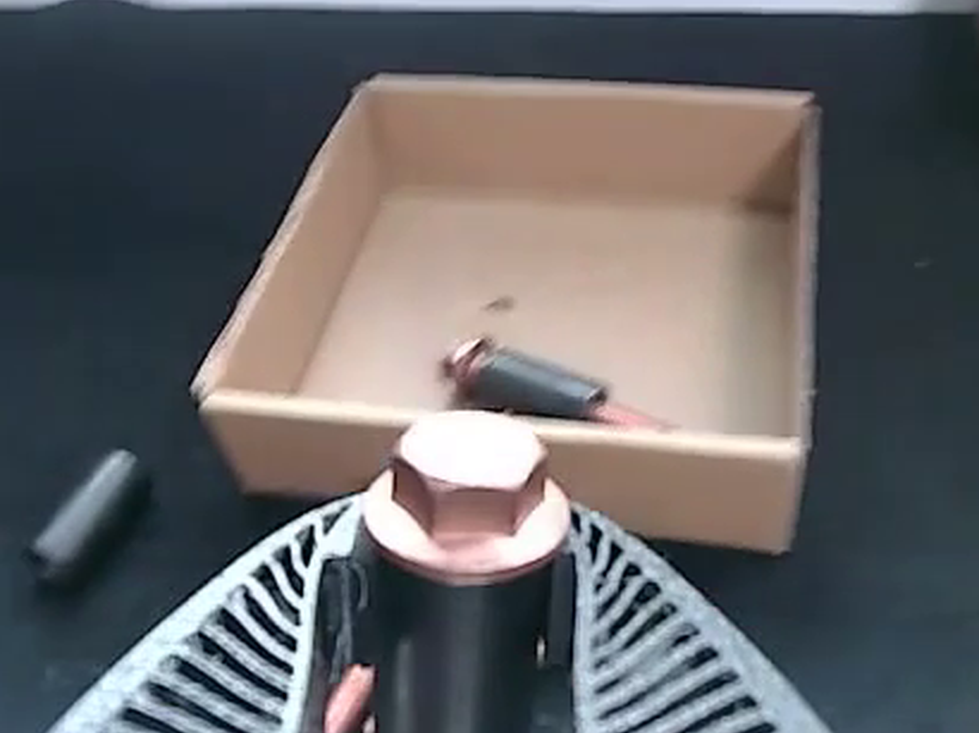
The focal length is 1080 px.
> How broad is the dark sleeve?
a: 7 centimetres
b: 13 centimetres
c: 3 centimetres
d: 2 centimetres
d
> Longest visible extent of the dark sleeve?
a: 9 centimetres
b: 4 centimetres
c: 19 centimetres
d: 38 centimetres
b
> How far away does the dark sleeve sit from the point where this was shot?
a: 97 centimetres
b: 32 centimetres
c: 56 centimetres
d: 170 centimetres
b
